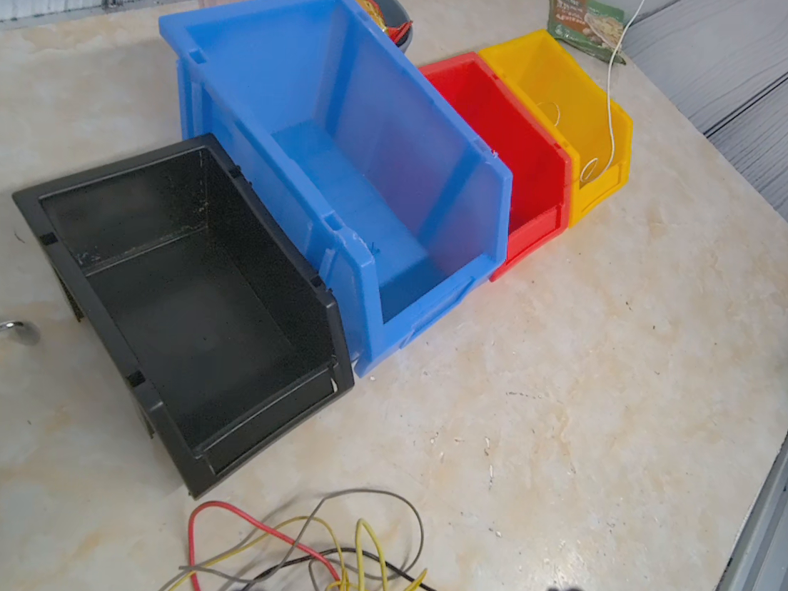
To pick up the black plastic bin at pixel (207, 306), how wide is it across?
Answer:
0.114 metres
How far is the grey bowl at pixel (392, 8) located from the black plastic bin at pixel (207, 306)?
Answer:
0.363 metres
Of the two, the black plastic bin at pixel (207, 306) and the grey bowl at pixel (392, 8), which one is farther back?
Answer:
the grey bowl
